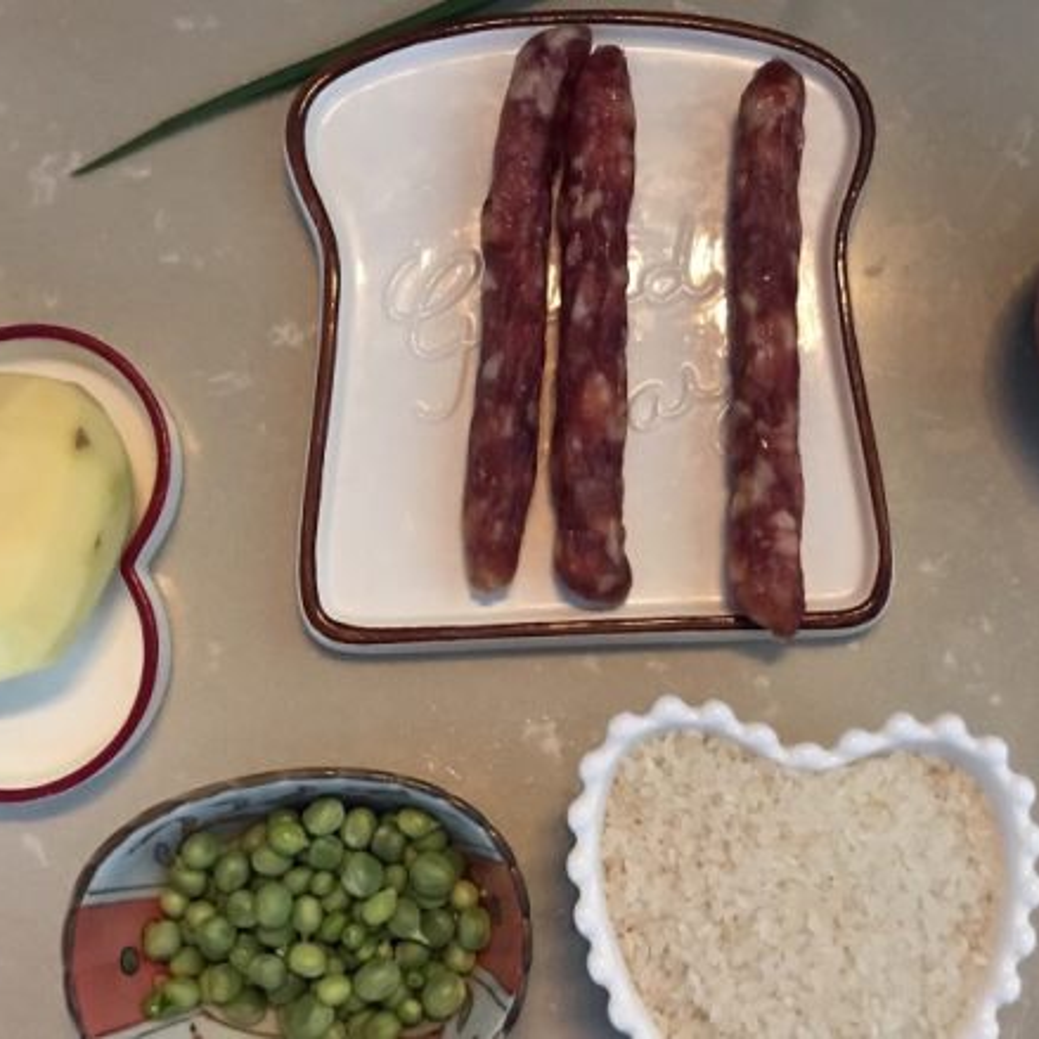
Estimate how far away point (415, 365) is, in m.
0.363
